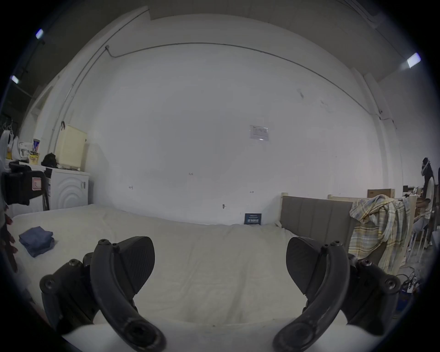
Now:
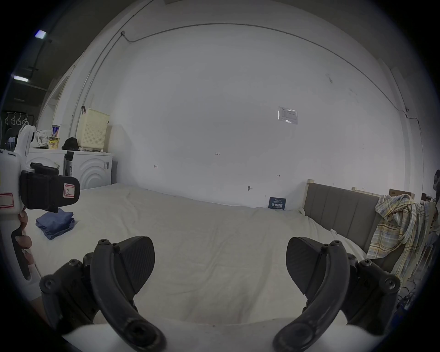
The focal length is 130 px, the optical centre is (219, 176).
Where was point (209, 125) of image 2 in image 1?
[182, 146]
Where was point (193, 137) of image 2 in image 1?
[167, 158]
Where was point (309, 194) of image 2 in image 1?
[284, 207]
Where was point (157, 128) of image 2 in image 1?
[132, 148]
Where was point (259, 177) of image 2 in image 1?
[233, 194]
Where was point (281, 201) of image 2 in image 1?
[256, 216]
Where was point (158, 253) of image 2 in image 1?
hidden
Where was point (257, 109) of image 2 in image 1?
[228, 129]
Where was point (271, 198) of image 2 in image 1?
[246, 214]
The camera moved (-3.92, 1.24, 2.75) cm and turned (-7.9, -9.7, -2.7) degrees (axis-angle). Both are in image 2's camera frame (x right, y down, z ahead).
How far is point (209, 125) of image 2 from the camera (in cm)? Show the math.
Match in image 1: (182, 146)
Lens distortion: small
With the camera's turn undone = (182, 146) rotated by (7.9, 9.7, 2.7) degrees = (206, 126)
Parallax in x = 206 - 209 = -3 px, too small to triangulate
Depth: about 121.1 cm
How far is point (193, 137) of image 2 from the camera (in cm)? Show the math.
Match in image 1: (167, 158)
Lens distortion: small
With the camera's turn undone = (167, 158) rotated by (7.9, 9.7, 2.7) degrees = (191, 139)
Parallax in x = 191 - 193 = -2 px, too small to triangulate
Depth: about 123.0 cm
